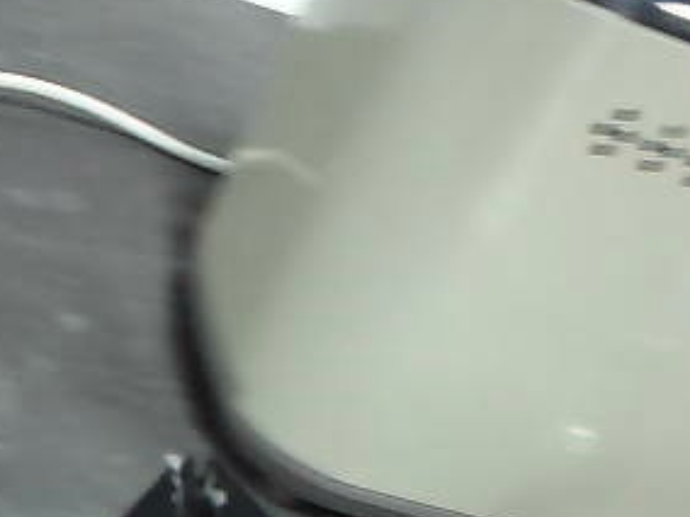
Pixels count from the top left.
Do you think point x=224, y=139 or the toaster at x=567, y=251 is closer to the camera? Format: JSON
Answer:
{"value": "toaster at x=567, y=251"}
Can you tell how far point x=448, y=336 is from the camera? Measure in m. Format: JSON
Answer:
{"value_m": 0.296}
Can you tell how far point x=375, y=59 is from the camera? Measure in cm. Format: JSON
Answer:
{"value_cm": 29.8}
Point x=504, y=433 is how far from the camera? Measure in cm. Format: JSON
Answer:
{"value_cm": 31.5}
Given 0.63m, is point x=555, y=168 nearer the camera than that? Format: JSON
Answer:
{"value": true}
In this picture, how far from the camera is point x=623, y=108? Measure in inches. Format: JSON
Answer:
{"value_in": 10.5}
